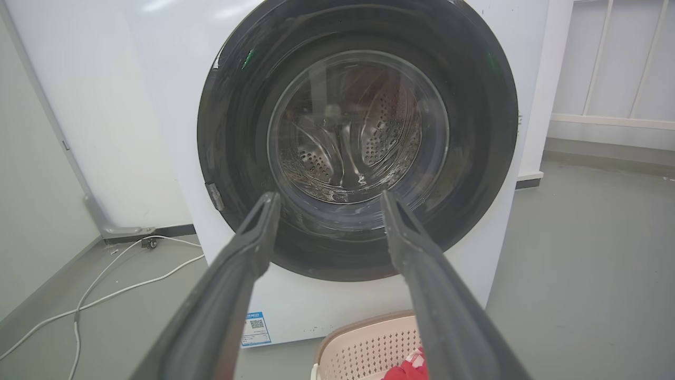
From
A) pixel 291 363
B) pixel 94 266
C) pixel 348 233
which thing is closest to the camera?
pixel 348 233

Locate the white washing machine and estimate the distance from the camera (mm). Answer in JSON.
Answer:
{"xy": [174, 132], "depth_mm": 392}

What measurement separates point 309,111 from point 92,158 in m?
1.035

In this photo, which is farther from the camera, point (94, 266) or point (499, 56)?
point (94, 266)

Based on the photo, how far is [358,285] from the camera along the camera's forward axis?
21.95 inches

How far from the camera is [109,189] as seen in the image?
1.023 m

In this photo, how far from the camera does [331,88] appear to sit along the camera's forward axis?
416 mm

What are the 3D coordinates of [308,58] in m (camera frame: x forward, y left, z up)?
(0.364, 0.037, 0.177)

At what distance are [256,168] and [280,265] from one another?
0.611ft

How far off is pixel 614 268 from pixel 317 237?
937mm

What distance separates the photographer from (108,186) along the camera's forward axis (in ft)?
3.336

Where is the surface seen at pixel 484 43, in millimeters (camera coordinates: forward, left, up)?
(342, -202, 190)

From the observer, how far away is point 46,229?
84.8cm

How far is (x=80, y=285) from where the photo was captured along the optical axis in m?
0.912

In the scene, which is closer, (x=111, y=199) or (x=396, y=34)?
(x=396, y=34)

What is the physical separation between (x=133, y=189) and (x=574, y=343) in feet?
4.903

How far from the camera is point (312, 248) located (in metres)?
0.474

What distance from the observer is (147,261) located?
3.305 feet
